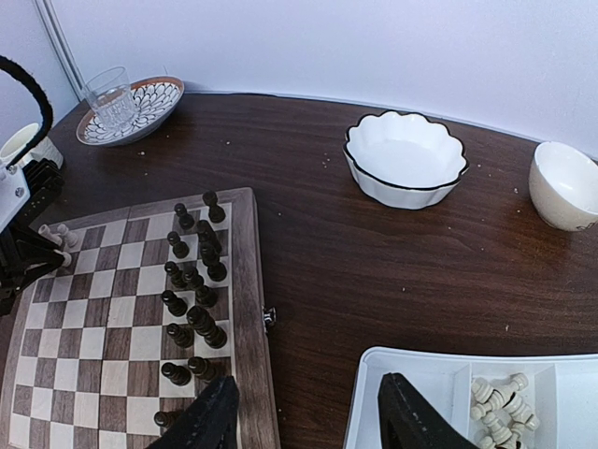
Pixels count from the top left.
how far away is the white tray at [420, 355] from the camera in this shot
7.7 inches.
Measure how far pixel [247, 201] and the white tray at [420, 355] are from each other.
8.5 inches.
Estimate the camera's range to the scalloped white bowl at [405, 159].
14.5 inches.
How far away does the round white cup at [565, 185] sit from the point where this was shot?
12.1 inches.
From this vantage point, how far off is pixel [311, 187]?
14.1 inches.
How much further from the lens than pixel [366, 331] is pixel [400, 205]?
2.7 inches.
